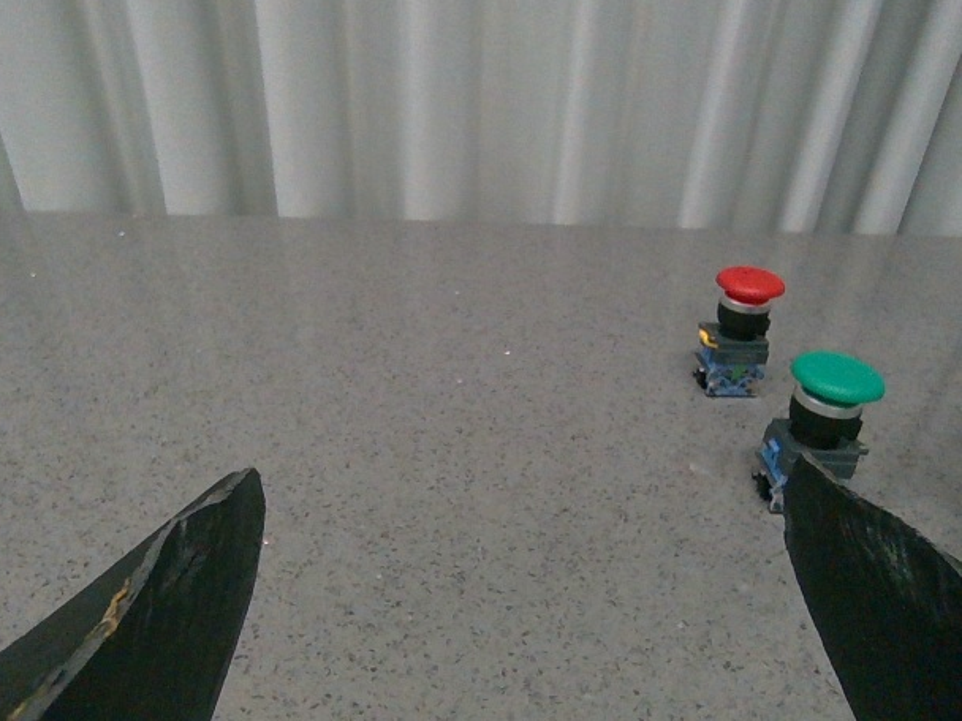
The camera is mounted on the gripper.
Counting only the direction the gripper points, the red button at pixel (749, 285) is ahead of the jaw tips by 25 cm.
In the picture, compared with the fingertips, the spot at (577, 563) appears lower.
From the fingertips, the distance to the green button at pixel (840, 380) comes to 24 cm.
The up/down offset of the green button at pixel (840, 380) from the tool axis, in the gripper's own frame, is 8 cm down.
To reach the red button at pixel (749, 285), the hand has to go right.
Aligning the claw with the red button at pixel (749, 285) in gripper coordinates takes 16 cm right and 8 cm down.
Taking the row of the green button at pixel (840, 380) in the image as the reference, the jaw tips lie below it.
